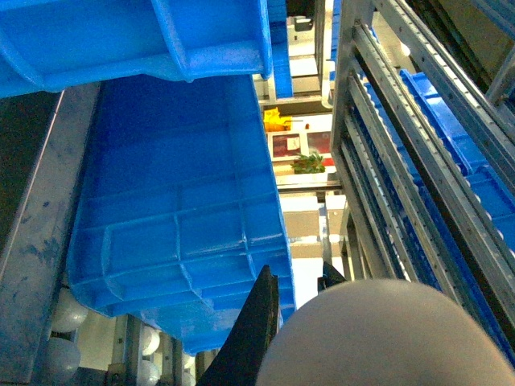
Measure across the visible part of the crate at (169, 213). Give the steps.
Physical size ≈ 16.0 cm
Opposite edges: (76, 221), (279, 205)
Size in the image = √((279 - 76)² + (221 - 205)²) = 204 px
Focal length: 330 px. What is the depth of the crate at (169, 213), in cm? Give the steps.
Depth = focal length · physical size / size in the image = 330 · 16.0 / 204 = 25.9 cm
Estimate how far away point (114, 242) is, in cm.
24.4
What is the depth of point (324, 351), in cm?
6.4
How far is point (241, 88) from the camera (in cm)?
32.0
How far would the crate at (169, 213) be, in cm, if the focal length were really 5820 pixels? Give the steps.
Depth = focal length · physical size / size in the image = 5820 · 16.0 / 204 = 456.5 cm
